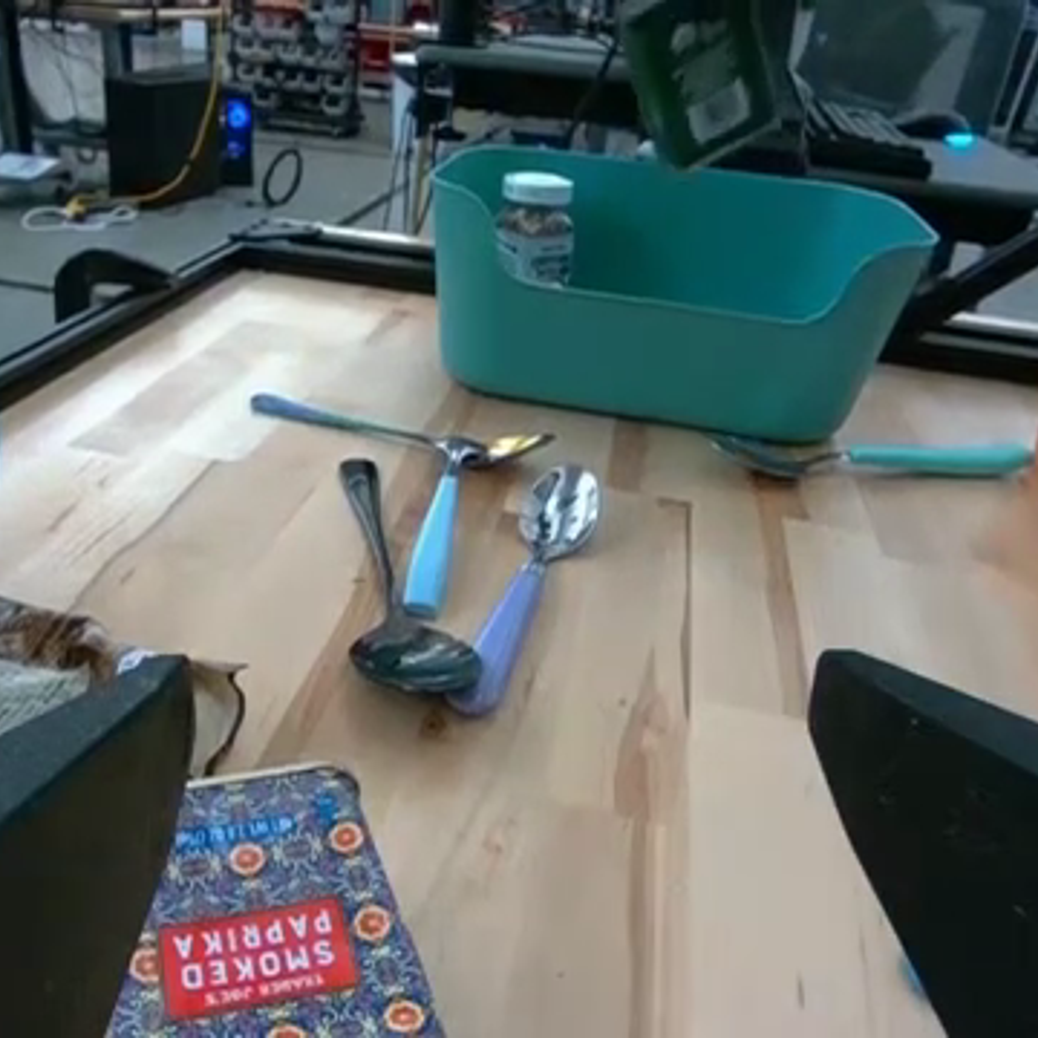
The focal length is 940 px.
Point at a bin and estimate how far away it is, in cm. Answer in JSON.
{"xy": [687, 275], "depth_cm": 64.5}
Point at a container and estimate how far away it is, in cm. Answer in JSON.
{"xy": [716, 70], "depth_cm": 46.5}
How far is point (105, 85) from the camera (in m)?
4.422
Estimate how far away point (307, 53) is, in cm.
522.6
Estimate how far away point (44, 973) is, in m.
0.074
